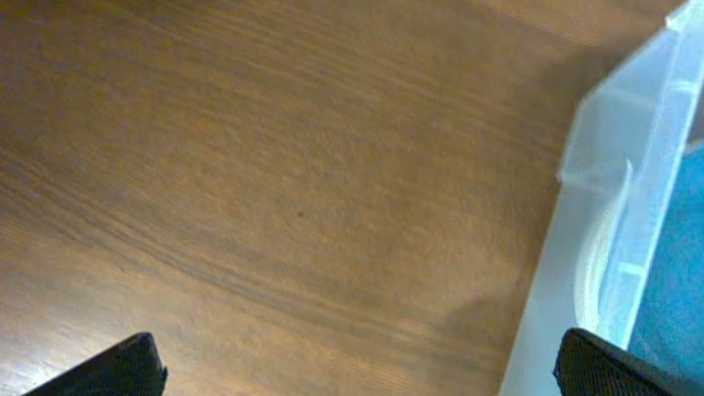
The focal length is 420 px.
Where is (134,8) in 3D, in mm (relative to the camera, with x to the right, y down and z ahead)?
(-167, -146, 325)

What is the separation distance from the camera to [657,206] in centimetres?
16.7

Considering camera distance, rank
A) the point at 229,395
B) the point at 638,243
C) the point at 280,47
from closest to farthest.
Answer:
the point at 638,243 → the point at 229,395 → the point at 280,47

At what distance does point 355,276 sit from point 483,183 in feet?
0.38

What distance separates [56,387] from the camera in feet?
0.22

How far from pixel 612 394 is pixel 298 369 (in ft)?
0.83

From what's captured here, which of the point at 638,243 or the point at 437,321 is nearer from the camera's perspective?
the point at 638,243

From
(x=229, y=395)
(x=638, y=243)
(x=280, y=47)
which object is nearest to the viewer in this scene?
(x=638, y=243)

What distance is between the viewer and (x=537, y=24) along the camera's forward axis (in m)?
0.32

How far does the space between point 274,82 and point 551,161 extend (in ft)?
0.71

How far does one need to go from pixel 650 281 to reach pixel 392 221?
18.1 centimetres

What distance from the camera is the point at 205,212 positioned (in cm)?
30.9

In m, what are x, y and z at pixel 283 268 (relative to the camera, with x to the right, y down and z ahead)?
(-0.050, 0.052, 0.303)

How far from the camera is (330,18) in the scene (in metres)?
0.32

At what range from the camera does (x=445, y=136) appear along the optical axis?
1.016ft

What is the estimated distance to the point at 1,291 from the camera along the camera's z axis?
1.007ft

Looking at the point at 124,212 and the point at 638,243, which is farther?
the point at 124,212

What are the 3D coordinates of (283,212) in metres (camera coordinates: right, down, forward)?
(-0.050, 0.011, 0.307)

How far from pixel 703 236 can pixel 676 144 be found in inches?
6.16

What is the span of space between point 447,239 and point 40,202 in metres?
0.30

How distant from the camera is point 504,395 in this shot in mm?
289

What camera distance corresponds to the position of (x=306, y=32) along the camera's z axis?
32.0 centimetres
